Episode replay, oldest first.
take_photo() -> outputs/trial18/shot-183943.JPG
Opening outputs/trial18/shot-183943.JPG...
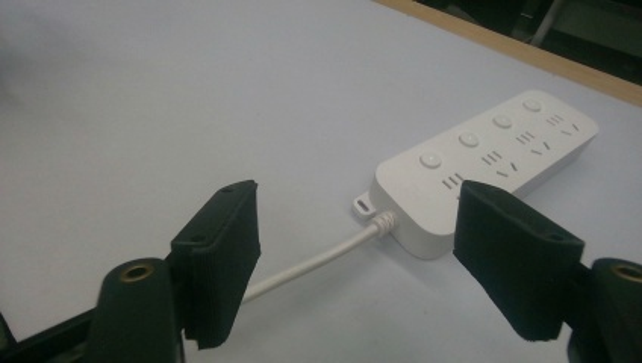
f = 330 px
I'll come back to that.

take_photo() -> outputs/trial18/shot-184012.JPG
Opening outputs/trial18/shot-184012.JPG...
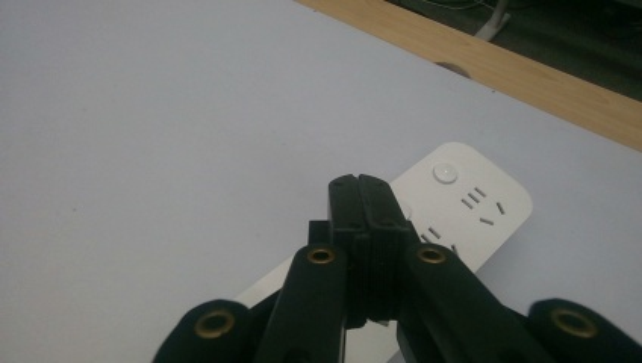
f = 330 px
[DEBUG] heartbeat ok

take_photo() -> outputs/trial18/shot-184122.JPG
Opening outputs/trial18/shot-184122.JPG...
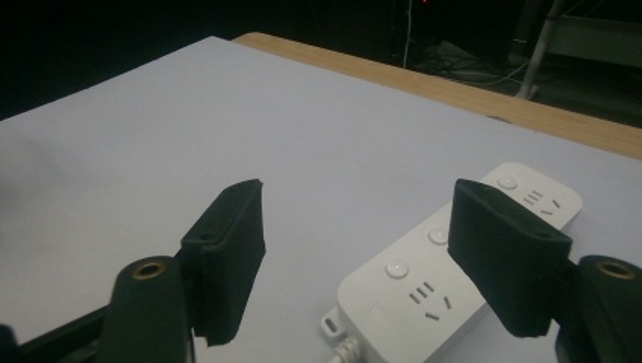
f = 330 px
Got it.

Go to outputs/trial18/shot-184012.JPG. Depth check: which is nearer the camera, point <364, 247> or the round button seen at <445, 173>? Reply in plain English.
Point <364, 247>, it seems.

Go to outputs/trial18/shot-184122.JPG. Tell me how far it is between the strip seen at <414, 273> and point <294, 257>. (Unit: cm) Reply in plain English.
Approximately 9.7 cm.

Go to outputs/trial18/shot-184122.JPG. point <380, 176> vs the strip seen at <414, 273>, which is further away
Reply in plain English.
Point <380, 176> is deeper.

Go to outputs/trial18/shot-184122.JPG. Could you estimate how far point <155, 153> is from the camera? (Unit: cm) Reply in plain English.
That's 37.9 cm.

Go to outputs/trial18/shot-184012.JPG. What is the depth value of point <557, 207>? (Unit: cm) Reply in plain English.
Roughly 22.1 cm.

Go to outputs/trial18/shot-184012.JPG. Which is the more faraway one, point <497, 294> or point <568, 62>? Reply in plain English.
Farther: point <568, 62>

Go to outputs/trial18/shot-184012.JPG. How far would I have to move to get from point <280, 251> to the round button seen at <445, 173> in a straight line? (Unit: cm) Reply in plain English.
Best guess: 11.1 cm.

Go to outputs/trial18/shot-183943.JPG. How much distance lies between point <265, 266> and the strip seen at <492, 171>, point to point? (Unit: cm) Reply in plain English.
approx 16.7 cm

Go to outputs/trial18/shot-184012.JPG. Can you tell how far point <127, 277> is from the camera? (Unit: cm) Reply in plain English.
Roughly 19.3 cm.

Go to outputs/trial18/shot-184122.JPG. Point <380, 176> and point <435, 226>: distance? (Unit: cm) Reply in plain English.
I get 9.6 cm.

